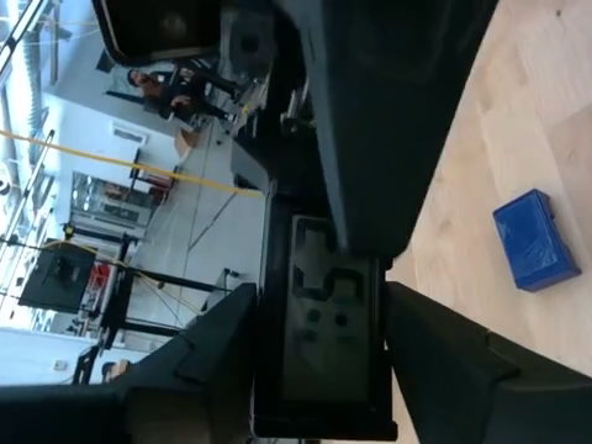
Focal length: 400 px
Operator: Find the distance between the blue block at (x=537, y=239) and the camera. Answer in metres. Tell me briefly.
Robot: 0.26 m from the camera.
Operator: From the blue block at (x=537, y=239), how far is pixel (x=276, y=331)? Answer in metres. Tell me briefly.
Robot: ~0.23 m
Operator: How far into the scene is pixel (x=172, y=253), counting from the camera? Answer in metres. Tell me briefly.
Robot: Depth: 4.86 m.
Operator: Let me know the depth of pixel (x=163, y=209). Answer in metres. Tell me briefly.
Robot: Roughly 5.15 m from the viewpoint.
